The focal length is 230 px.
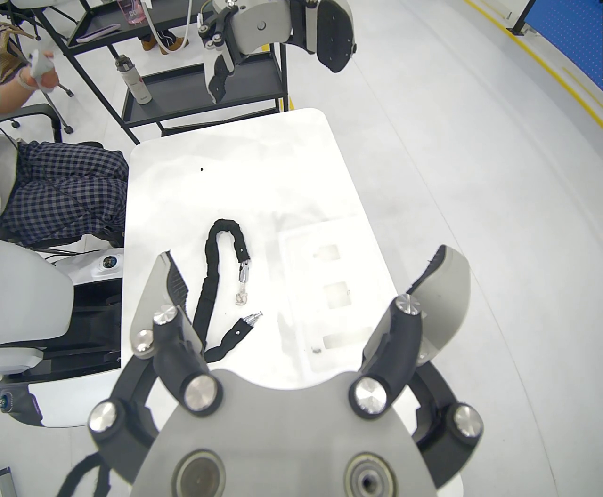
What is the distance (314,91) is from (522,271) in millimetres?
1598

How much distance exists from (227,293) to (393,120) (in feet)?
4.797

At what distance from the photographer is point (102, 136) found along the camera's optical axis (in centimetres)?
147.7

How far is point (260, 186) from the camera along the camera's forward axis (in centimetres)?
58.7

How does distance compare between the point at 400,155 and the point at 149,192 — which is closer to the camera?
the point at 149,192

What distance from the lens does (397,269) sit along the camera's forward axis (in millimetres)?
1067

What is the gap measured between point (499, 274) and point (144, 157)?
155.5 cm

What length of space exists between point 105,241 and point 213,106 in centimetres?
92.6

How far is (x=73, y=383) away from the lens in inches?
25.53

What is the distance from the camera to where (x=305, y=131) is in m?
0.640

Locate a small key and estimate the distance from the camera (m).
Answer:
(242,298), 0.486 m

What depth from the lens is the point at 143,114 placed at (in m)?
1.005

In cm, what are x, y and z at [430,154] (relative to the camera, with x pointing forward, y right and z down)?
(128.7, 81.7, -50.6)

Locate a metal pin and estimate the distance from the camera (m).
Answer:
[251, 320], 0.466 m

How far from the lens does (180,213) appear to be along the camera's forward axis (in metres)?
0.569

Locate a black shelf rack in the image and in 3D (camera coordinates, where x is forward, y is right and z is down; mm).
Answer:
(199, 94), at (1029, -438, -678)

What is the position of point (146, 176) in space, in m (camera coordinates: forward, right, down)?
(0.615, -0.405, -0.174)

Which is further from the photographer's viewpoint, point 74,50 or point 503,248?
point 503,248

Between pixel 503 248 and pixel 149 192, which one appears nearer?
pixel 149 192

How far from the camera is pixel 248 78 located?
1.041 metres
